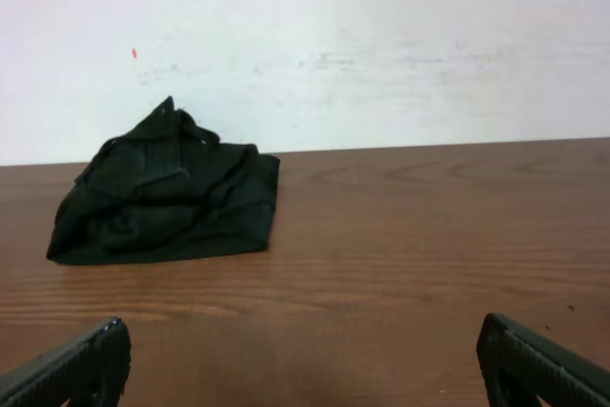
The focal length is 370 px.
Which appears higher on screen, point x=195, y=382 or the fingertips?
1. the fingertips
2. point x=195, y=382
1.
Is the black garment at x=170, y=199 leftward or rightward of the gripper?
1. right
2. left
2.
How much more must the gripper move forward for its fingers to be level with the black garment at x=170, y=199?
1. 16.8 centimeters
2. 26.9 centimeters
2.
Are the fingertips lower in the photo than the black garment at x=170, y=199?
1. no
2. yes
2.
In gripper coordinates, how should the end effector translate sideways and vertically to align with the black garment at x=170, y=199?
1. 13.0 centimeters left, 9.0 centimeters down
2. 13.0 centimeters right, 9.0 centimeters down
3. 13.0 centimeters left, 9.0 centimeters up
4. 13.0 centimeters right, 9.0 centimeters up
1.
